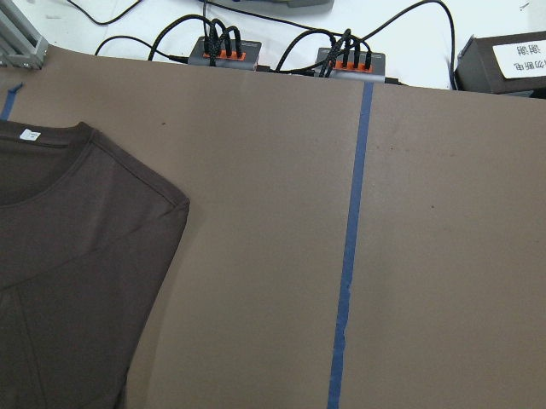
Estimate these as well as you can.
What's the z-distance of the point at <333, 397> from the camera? about 340 millimetres
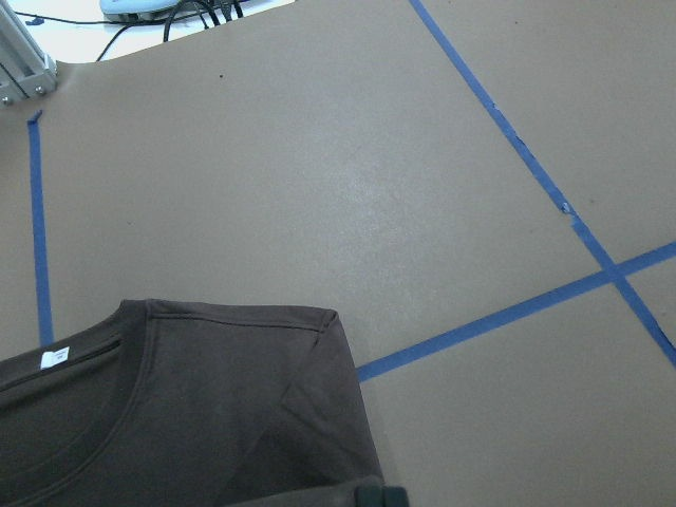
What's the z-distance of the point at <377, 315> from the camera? about 345 millimetres
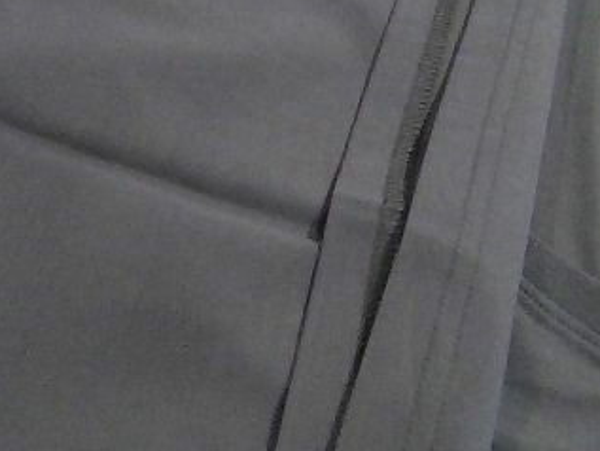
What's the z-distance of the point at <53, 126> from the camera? about 237 millimetres
